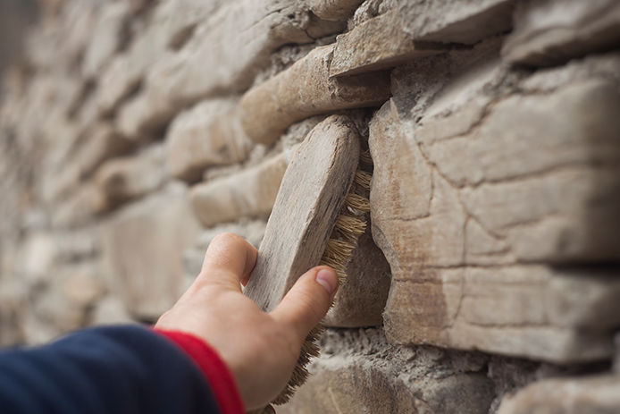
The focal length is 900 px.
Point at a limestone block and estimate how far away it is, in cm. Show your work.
Pixel: (306, 95)
Edges: (242, 114), (385, 73)
Span in the image = sqrt((385 - 242)^2 + (114 - 73)^2) = 149 px
Real span ≈ 9.9 cm
Depth = focal length * real span / span in the image = 900 * 9.9 / 149 = 59.8 cm
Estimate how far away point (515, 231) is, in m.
0.460
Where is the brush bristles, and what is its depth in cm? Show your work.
Pixel: (336, 262)
Edges: (282, 403), (368, 153)
Span in the image = sqrt((368 - 282)^2 + (403 - 153)^2) = 264 px
Real span ≈ 16.6 cm
Depth = focal length * real span / span in the image = 900 * 16.6 / 264 = 56.6 cm
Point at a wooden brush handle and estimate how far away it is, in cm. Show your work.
Pixel: (305, 208)
Edges: (260, 307), (346, 117)
Span in the image = sqrt((346 - 260)^2 + (307 - 117)^2) = 209 px
Real span ≈ 12.9 cm
Depth = focal length * real span / span in the image = 900 * 12.9 / 209 = 55.6 cm
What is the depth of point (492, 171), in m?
0.469
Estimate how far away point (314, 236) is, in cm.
54.5
